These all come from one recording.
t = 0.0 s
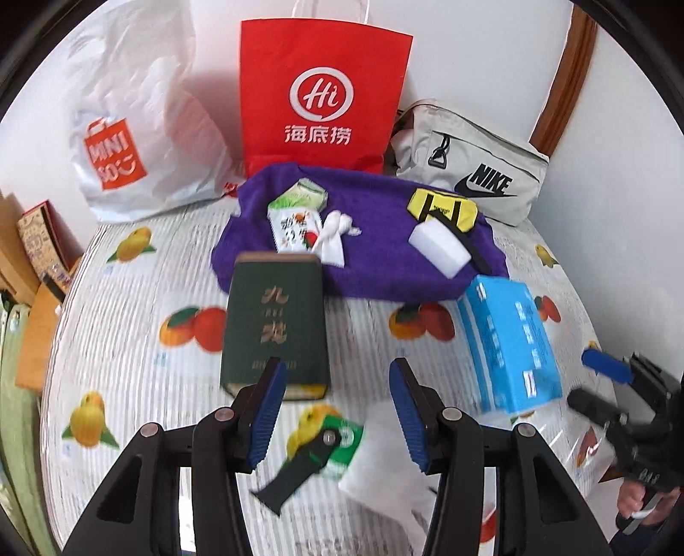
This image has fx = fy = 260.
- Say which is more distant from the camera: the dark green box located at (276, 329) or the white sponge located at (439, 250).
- the white sponge
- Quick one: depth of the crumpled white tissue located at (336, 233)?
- 31.0 centimeters
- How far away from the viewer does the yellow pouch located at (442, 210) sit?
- 37.2 centimeters
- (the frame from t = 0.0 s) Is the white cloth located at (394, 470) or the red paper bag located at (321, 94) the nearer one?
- the white cloth
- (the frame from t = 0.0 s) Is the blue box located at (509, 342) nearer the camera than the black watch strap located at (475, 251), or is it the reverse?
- the blue box
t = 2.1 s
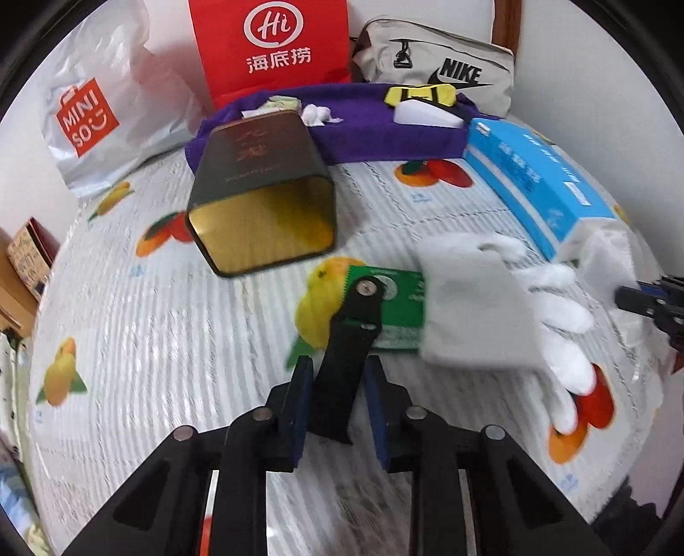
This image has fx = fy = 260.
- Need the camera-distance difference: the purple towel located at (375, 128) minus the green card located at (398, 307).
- 6.2 centimeters
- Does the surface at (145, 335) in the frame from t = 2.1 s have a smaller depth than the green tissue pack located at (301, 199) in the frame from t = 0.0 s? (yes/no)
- yes
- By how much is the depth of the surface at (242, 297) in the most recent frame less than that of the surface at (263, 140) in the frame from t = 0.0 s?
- 17.5 centimeters
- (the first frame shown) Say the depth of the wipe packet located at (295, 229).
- 29.5 centimeters
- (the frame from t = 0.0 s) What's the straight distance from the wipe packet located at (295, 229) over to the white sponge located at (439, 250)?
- 18.0 centimeters
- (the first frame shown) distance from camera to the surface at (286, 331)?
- 18.7 centimeters
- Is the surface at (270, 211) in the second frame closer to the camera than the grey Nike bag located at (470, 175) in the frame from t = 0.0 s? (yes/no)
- yes
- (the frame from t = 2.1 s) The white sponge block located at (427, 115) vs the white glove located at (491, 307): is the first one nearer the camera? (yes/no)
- no
